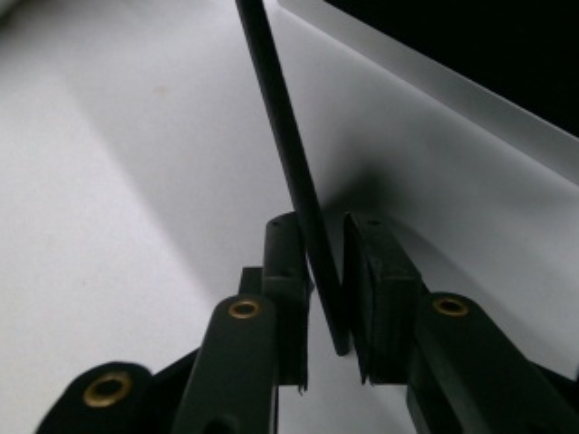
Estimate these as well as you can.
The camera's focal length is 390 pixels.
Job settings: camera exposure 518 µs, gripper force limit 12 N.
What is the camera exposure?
518 µs
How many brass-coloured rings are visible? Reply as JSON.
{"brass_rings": 3}
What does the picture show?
A black two-fingered gripper is positioned around a thin dark rod above a pale surface, with a dark, light-edged object at the upper right.
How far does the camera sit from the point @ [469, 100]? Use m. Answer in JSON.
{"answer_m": 0.128}
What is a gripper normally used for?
It is used to grasp and hold objects.
